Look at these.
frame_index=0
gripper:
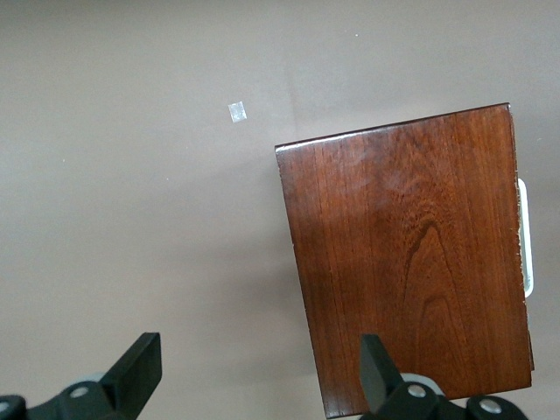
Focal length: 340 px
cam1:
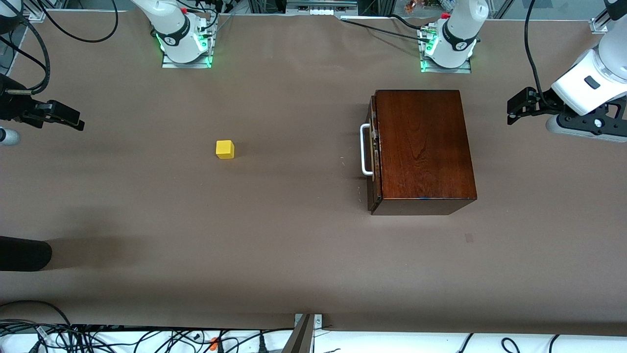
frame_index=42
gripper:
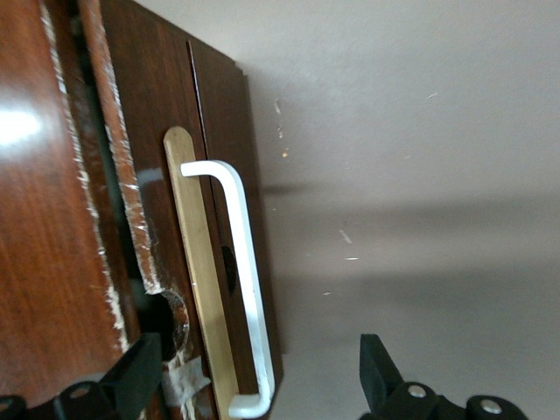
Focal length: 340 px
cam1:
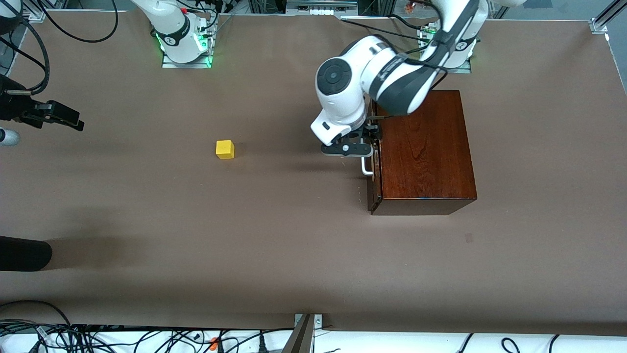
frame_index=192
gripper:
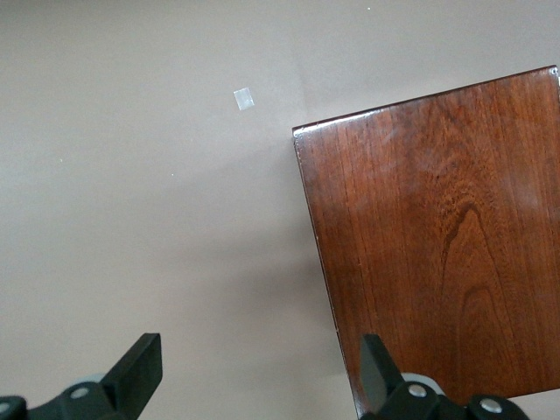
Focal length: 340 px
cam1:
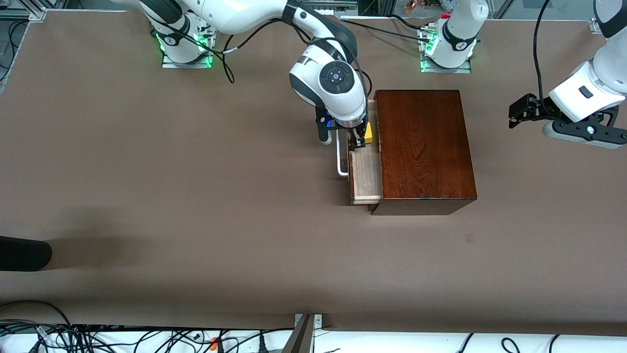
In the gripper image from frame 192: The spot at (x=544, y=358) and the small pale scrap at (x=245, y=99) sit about 506mm from each other.
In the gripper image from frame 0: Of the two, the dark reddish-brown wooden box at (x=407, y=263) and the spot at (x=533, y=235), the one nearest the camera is the dark reddish-brown wooden box at (x=407, y=263).
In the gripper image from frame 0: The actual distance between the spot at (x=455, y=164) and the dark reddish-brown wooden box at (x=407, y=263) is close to 121mm.
